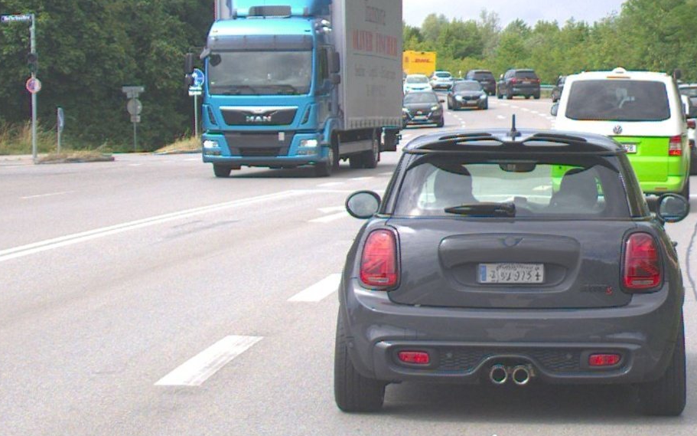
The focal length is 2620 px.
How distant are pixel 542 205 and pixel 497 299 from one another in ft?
7.29

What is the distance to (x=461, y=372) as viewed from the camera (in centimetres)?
1212

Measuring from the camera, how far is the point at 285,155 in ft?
163

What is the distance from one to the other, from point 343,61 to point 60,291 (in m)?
28.9

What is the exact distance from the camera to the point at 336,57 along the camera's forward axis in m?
50.6

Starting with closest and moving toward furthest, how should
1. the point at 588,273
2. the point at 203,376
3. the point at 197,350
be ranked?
1. the point at 588,273
2. the point at 203,376
3. the point at 197,350

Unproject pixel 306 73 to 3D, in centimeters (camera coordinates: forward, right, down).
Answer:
(5133, -83, -280)

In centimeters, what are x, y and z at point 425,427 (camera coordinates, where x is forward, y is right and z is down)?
(1258, 37, 99)

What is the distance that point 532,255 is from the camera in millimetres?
12157

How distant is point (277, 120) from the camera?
49.7 metres

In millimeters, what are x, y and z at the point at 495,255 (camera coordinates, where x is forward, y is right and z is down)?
(12243, 686, 174)

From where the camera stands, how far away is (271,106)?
4955 cm

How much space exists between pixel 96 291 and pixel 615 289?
369 inches

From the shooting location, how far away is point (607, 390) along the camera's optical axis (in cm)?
1201

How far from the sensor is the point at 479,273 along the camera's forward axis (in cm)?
1219

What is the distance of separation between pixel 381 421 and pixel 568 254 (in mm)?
1212

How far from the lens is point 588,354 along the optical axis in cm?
1212

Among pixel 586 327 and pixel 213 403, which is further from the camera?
pixel 213 403

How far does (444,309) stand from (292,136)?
3771 cm

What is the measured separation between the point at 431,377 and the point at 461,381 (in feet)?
0.56

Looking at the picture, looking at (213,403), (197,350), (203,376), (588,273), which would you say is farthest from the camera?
(197,350)

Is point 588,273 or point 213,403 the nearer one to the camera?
point 588,273

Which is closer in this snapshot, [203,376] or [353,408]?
[353,408]
